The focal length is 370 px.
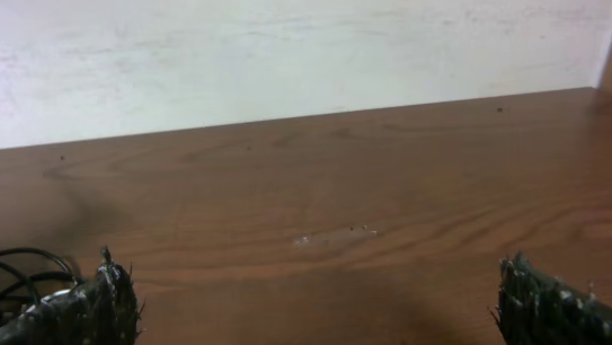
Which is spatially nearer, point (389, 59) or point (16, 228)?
point (16, 228)

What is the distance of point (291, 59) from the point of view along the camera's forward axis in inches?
21.76

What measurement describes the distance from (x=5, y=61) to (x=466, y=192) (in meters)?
0.645

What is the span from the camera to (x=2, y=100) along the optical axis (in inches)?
21.81

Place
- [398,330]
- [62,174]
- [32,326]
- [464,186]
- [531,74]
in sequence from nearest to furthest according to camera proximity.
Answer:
[32,326], [398,330], [464,186], [62,174], [531,74]

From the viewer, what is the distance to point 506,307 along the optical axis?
3.43 inches

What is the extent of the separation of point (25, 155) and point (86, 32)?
23.1 cm

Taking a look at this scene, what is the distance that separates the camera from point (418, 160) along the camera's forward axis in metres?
0.451

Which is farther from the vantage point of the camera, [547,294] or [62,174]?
[62,174]

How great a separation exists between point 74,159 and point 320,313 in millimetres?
467

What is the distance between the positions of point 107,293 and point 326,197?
0.326 meters

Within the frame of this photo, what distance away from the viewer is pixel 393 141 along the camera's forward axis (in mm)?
500

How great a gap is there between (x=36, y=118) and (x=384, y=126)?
0.540m

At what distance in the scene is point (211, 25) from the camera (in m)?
0.520

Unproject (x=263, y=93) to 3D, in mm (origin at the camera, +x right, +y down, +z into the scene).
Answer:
(-67, -125, 577)

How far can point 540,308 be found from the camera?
0.246 feet

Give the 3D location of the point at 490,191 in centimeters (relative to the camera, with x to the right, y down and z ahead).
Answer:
(19.7, 2.0, 38.5)

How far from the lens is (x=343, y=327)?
269 millimetres

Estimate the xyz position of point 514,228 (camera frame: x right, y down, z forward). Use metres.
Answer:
(0.193, 0.051, 0.334)

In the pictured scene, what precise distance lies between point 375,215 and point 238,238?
14.0 centimetres

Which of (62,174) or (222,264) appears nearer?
(222,264)

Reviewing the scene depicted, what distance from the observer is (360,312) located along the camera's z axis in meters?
0.277

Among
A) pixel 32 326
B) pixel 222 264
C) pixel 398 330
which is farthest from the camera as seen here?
pixel 222 264
